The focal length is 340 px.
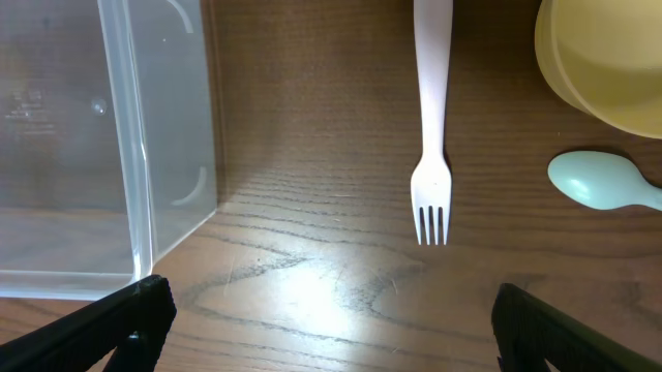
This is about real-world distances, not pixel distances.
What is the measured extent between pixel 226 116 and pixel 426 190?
0.144m

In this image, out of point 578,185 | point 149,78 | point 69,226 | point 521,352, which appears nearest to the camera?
point 521,352

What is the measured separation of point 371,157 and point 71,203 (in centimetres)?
23.7

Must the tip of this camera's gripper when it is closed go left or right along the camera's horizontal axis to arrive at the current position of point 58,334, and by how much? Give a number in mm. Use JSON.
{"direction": "left", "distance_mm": 49}

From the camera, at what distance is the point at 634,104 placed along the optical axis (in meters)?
0.185

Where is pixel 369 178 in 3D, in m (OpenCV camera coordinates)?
(0.028, -0.004, 0.226)

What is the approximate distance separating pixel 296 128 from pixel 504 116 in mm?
131

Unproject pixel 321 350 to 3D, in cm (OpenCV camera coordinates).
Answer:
(-0.5, 12.8, 25.8)

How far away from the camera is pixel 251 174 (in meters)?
0.237

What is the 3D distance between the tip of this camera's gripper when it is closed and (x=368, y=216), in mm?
140

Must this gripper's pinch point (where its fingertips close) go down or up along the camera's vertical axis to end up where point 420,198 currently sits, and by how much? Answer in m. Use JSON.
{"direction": "up", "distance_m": 0.026}

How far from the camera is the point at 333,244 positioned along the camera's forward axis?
23.9 centimetres

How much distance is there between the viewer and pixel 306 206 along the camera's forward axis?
236 millimetres

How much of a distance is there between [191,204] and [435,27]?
20.3cm

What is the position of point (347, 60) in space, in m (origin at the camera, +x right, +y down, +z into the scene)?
(0.012, -0.079, 0.212)

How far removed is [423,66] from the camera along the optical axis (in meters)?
0.201

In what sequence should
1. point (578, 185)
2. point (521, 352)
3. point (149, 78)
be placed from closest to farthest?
point (521, 352) < point (578, 185) < point (149, 78)

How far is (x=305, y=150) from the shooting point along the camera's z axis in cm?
22.8

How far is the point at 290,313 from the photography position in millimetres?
255

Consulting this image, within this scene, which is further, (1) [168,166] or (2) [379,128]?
(1) [168,166]

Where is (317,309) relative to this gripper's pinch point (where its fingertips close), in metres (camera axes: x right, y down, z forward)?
(-0.008, 0.059, 0.157)

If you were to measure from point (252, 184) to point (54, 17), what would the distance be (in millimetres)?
181

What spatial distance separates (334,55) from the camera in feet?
0.698

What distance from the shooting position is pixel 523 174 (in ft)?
0.692

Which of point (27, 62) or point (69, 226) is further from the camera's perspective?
point (69, 226)

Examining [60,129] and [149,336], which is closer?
[149,336]

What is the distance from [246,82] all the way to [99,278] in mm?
203
